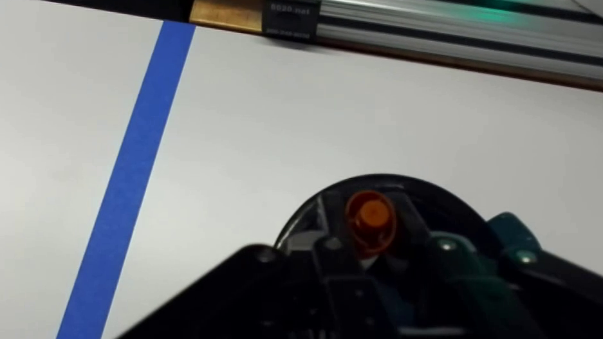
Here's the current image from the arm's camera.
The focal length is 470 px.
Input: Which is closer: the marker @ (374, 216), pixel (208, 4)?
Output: the marker @ (374, 216)
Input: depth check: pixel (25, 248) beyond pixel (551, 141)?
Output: no
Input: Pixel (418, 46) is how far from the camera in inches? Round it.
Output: ~13 inches
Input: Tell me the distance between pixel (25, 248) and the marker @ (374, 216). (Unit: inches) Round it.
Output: ~9 inches
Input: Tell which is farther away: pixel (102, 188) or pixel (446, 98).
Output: pixel (446, 98)
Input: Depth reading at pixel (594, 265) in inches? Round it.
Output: ~11 inches
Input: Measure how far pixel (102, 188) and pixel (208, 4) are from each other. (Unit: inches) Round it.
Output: ~6 inches
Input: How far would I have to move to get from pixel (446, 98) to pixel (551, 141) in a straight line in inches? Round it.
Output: ~3 inches
